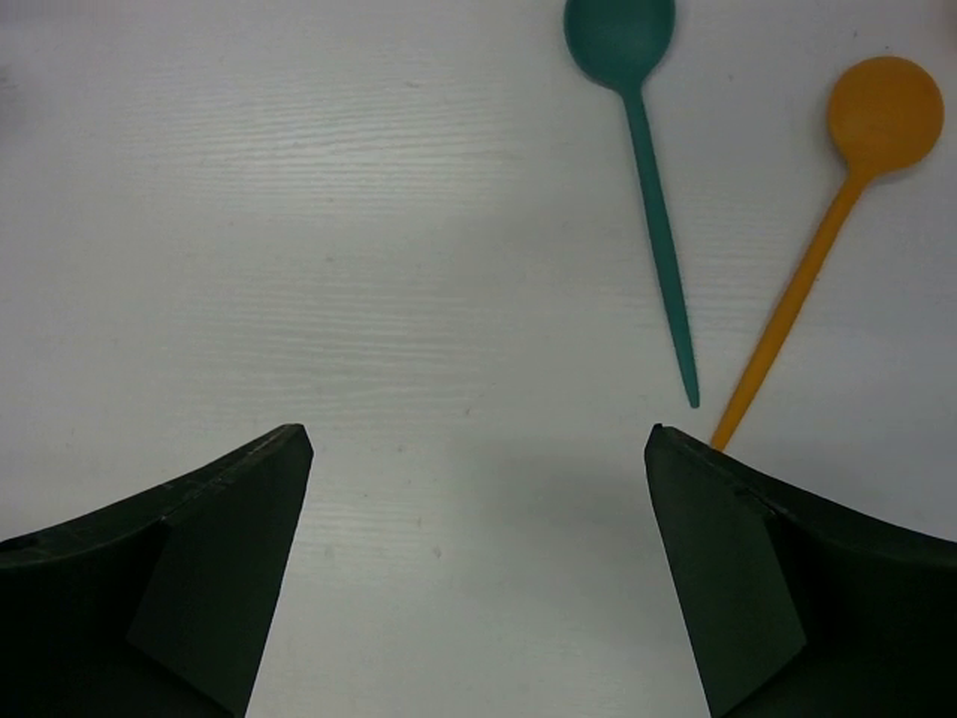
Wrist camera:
- Please estimate the fingertips' distance from the teal spoon at (646, 165). I need it in cm. No need to be exact. Just the number.
= 14
- side-to-side offset of the orange spoon at (838, 225) from fingertips
I need it in cm. No need to be exact. Just the number. Positive means right.
= 14
- How far must the end effector move forward until its tips are level with the orange spoon at (838, 225)? I need it in cm. No need to be exact. Just the number.
= 11
